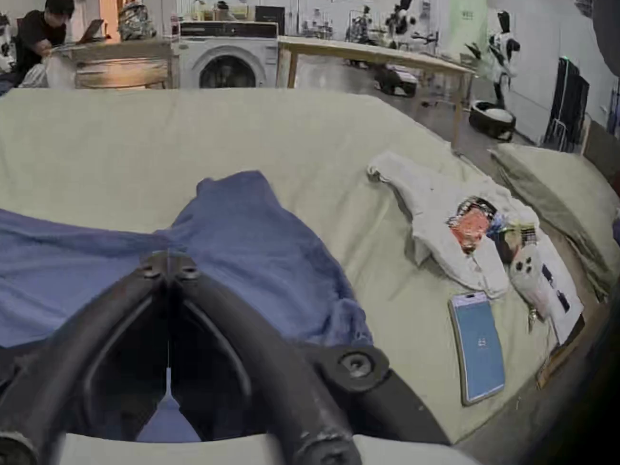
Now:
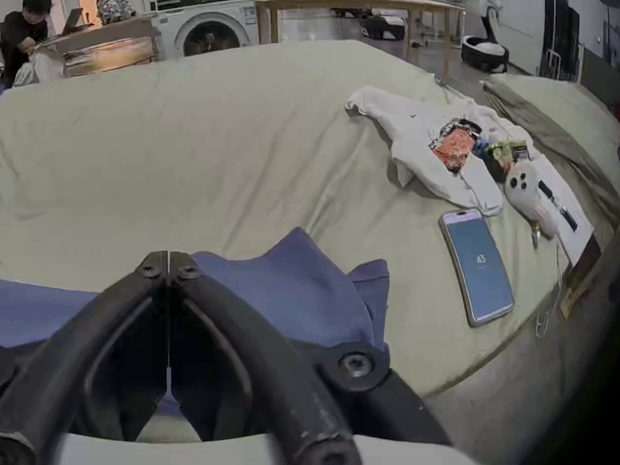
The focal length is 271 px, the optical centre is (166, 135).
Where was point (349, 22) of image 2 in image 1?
[362, 73]
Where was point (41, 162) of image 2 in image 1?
[41, 178]
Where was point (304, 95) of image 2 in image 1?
[325, 150]
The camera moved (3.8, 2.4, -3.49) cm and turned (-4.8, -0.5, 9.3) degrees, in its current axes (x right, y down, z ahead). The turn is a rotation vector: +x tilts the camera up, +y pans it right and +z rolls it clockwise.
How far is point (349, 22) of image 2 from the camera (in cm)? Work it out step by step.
Same point in image 1: (362, 73)
Lens distortion: too large to triangulate
Depth ≈ 467.9 cm
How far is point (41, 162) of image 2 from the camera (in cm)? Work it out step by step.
Same point in image 1: (41, 178)
Lens distortion: too large to triangulate
Depth ≈ 53.9 cm
